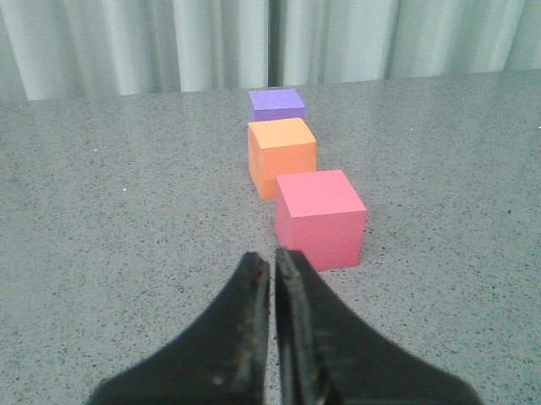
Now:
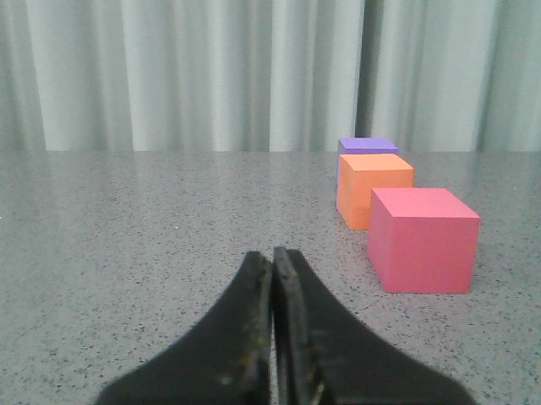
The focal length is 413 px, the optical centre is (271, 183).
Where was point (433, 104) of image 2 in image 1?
[344, 31]
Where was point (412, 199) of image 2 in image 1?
[310, 190]
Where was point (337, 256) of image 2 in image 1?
[248, 234]
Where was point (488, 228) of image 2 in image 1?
[382, 184]
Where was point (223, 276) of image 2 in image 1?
[140, 274]
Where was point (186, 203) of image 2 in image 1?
[95, 178]
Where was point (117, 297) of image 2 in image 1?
[35, 315]
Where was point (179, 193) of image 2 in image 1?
[86, 164]
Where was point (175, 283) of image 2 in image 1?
[92, 289]
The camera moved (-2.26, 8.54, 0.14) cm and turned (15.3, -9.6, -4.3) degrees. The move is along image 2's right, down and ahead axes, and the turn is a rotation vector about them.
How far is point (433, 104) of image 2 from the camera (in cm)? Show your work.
Same point in image 1: (344, 31)
Lens distortion: small
Corrected for the turn = (344, 31) rotated by (-15.3, 9.6, 4.3) degrees = (419, 152)
Disparity in y = 152 - 104 = 48 px
Pixels from centre = 152 - 183 = -31 px
Depth = (focal length * move down - pixels from centre * move ahead) / disparity = (413 * 8.54 - (-31) * 0.14) / 48 = (3527.02 - (-4.34)) / 48 = 3531.36 / 48 = 73.6 cm
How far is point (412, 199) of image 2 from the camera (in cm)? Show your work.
Same point in image 1: (310, 190)
Lens distortion: small
Corrected for the turn = (310, 190) rotated by (-15.3, 9.6, 4.3) degrees = (380, 312)
Disparity in y = 312 - 199 = 113 px
Pixels from centre = 312 - 183 = 129 px
Depth = (focal length * move down - pixels from centre * move ahead) / disparity = (413 * 8.54 - 129 * 0.14) / 113 = (3527.02 - 18.06) / 113 = 3508.96 / 113 = 31.1 cm
